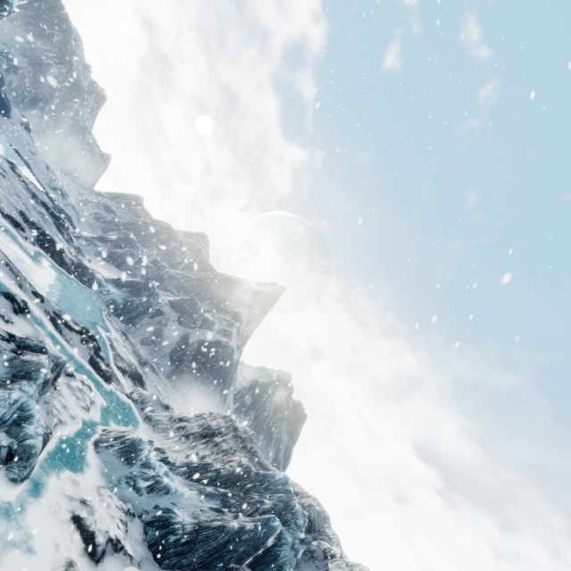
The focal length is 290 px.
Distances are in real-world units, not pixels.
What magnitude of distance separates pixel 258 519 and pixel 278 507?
74.5 inches

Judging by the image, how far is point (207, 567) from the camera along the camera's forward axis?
10.5m

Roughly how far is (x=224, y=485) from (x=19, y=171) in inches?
1593

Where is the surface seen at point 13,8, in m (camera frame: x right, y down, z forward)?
(-26.87, -27.40, 28.23)

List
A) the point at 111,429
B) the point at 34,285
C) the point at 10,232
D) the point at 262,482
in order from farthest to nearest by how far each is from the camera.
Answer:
the point at 10,232 > the point at 34,285 > the point at 262,482 > the point at 111,429

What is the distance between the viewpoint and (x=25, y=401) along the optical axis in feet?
26.1

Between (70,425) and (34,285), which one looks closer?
(70,425)

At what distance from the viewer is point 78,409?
478 inches

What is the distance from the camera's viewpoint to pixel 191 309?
155 ft

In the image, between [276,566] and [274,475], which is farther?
[274,475]

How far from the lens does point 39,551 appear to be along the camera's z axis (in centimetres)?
656

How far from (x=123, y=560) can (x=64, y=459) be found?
373cm

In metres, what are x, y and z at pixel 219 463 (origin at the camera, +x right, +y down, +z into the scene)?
(-4.19, 11.37, 18.23)

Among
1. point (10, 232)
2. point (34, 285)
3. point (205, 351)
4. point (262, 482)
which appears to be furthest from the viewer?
point (205, 351)

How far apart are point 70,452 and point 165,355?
30372 millimetres

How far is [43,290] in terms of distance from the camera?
18344 millimetres

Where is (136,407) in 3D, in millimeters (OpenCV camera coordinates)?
(-10130, 8305, 19469)

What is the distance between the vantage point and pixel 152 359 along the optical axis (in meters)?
36.1

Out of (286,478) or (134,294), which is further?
(134,294)

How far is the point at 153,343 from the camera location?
38.1 m

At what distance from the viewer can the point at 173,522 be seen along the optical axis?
11008 mm

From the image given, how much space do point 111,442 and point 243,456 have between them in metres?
10.5

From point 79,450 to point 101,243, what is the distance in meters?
43.9
